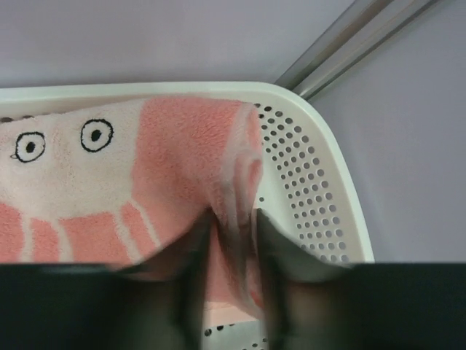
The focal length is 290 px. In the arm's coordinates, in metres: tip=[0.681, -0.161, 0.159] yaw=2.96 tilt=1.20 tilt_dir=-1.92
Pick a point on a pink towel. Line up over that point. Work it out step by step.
Pink towel: at (104, 184)
Where the gripper would land: (232, 215)
Error right in the picture ≈ -0.066 m
Error up in the picture ≈ 0.025 m
Picture right, in the arm's axes = (cos(yaw), sin(yaw)) = (cos(2.96), sin(2.96)) = (-0.984, 0.181)
Picture up, in the arm's axes = (-sin(yaw), cos(yaw)) = (-0.181, -0.984)
Move = error right * picture right + error up * picture up = -0.066 * (-0.984, 0.181) + 0.025 * (-0.181, -0.984) = (0.060, -0.037) m
Target = tip + move = (0.681, -0.161) + (0.060, -0.037) = (0.741, -0.198) m
Distance to move = sqrt(0.060^2 + (-0.037)^2) = 0.070 m
Lined up to begin with (within 0.02 m)? 0.070 >= 0.02, so no
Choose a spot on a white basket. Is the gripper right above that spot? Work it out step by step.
White basket: at (306, 189)
Where the gripper would land: (232, 215)
Error right in the picture ≈ 0.117 m
Error up in the picture ≈ 0.049 m
Picture right, in the arm's axes = (cos(yaw), sin(yaw)) = (cos(2.96), sin(2.96)) = (-0.984, 0.181)
Picture up, in the arm's axes = (-sin(yaw), cos(yaw)) = (-0.181, -0.984)
Move = error right * picture right + error up * picture up = 0.117 * (-0.984, 0.181) + 0.049 * (-0.181, -0.984) = (-0.124, -0.027) m
Target = tip + move = (0.681, -0.161) + (-0.124, -0.027) = (0.557, -0.188) m
Distance to move = sqrt((-0.124)^2 + (-0.027)^2) = 0.127 m
Lined up (within 0.02 m)? 0.127 >= 0.02, so no
